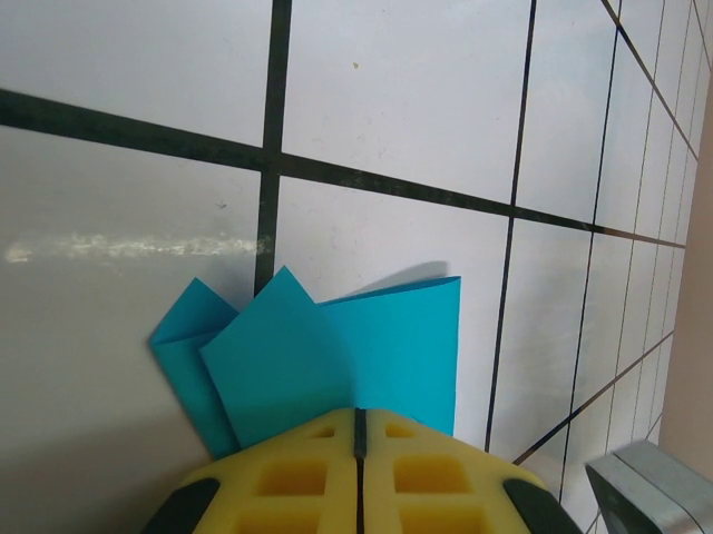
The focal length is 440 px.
Going straight from the paper plane located at column 334, row 356 to the spot at pixel column 162, row 442 covers 0.03 metres.
Between the spot at pixel column 448, row 105 and the paper plane located at column 334, row 356, the nearer to the camera turns out to be the paper plane located at column 334, row 356.
In this image, the depth of the spot at pixel column 540, row 349 is roughly 0.19 metres.
In this image, the depth of the spot at pixel column 162, row 442 is roughly 0.07 metres.
